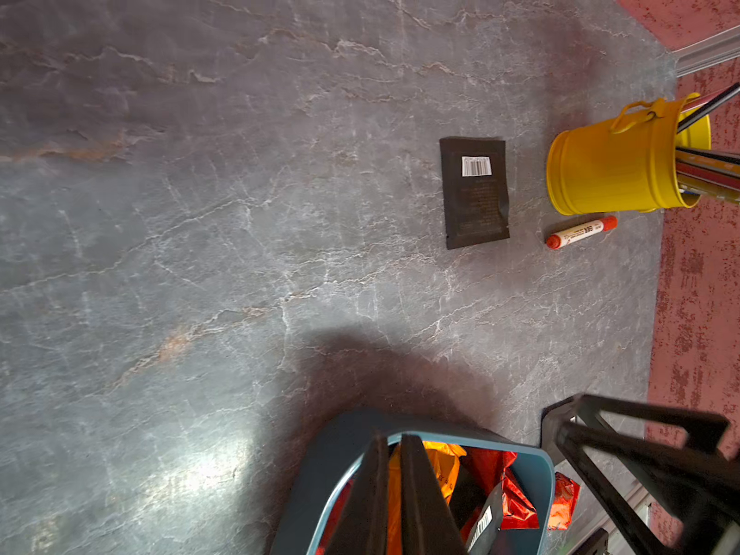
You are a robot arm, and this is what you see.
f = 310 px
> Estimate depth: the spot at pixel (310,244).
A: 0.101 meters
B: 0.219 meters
B
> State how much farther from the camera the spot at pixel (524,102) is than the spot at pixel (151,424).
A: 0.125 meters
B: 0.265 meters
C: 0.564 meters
A
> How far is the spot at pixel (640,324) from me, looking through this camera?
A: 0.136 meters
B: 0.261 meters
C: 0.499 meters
C
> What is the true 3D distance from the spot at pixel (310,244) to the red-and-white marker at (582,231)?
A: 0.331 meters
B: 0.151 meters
A
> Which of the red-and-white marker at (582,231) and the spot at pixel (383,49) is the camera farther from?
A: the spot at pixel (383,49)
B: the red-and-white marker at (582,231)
B
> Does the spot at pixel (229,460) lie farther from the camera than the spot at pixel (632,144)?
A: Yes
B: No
B
